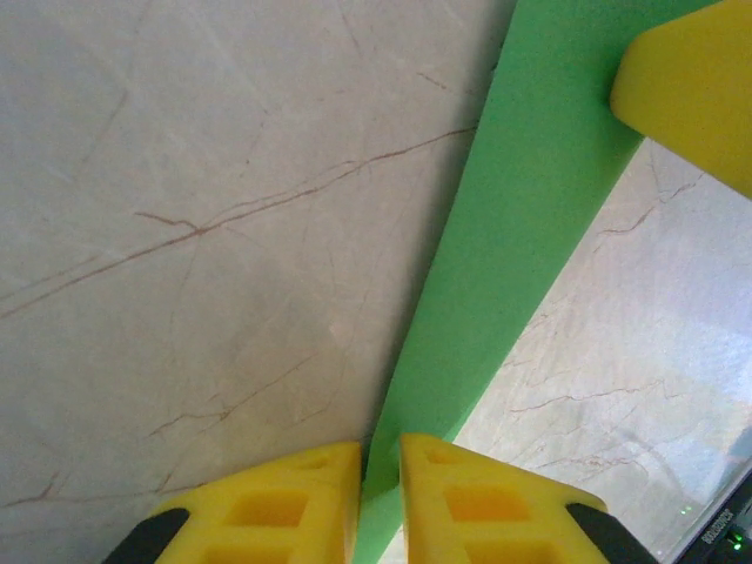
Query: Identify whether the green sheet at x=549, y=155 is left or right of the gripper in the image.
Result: right
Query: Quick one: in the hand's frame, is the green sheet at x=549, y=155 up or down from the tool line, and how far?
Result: 5.5 cm up
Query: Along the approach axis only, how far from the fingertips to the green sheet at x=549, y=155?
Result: approx. 2.8 cm
